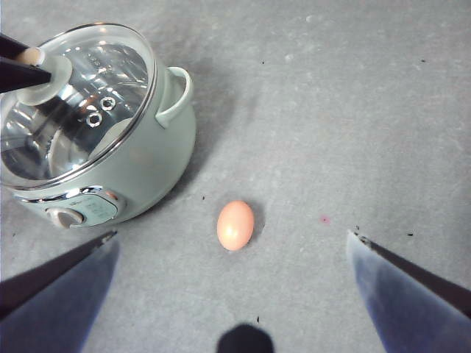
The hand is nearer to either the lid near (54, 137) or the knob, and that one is the knob.
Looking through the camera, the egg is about 37 centimetres away.
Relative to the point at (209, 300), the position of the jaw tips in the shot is higher.
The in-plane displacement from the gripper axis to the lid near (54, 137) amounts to 26 centimetres to the left and 5 centimetres down.
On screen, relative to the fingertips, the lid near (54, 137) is higher.
